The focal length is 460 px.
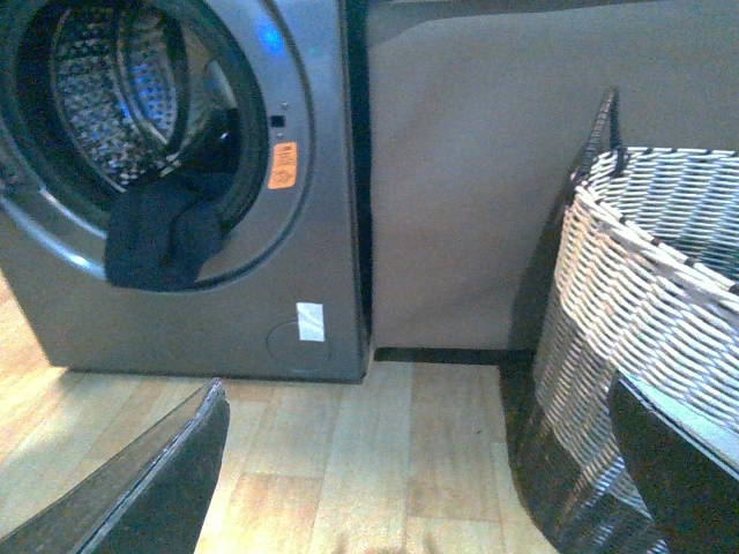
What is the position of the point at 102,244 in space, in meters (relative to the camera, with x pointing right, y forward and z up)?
(-0.391, 0.666, 0.056)

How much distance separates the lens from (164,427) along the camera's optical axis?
0.082 meters

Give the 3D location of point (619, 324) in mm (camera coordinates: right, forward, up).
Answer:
(207, 380, -35)

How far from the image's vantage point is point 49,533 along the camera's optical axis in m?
0.060

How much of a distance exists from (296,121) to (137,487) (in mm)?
489

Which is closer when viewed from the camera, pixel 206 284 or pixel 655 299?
pixel 655 299

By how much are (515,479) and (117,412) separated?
2.066 feet

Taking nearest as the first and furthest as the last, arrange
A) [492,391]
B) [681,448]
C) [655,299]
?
[681,448], [655,299], [492,391]

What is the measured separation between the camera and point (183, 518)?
0.081 meters

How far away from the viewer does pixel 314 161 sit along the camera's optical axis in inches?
20.93

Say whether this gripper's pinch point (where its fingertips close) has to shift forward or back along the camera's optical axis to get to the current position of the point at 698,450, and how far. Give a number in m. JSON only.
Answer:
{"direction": "back", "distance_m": 0.025}

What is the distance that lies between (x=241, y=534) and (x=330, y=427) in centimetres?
19.2

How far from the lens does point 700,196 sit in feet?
1.641

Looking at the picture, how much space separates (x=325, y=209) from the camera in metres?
0.565

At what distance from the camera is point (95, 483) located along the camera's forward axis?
69 mm

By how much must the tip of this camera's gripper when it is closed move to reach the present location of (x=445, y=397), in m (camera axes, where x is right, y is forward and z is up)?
(0.116, 0.657, -0.167)

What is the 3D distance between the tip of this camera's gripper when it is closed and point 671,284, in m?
0.302

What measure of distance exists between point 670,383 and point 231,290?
51.7 cm

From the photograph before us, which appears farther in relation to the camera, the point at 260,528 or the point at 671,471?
the point at 260,528

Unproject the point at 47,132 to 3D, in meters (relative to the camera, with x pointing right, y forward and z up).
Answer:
(-0.471, 0.666, 0.220)

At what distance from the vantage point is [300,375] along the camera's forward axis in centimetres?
67.1

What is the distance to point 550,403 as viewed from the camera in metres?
0.507

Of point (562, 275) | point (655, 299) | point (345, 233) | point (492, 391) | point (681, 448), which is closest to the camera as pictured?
point (681, 448)

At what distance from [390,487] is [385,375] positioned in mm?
189

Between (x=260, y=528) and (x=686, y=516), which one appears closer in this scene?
(x=686, y=516)

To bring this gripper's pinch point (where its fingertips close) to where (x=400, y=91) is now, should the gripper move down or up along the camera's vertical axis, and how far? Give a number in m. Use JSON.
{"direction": "up", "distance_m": 0.224}
